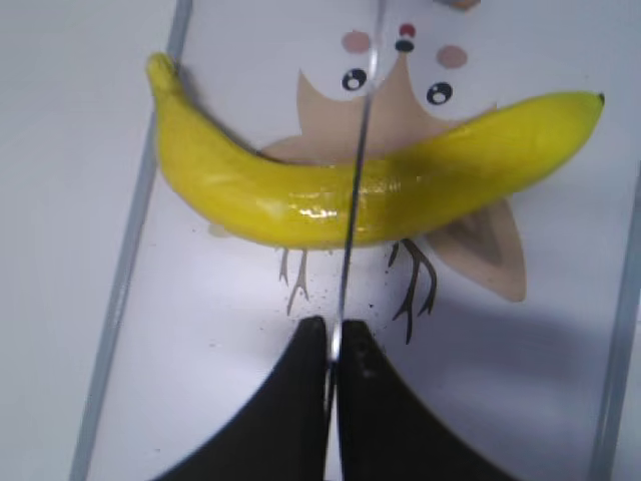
The estimated depth of the blade at (357, 180) from the camera is seven inches.
The distance between the lens and the point at (113, 193) is nine inches.
Relative to the camera, the banana at (241, 191) sits at a depth of seven inches.
A string stretched from the point at (246, 436) to the blade at (357, 180) would measure five inches.
Looking through the camera, the point at (454, 266) is about eight inches away.
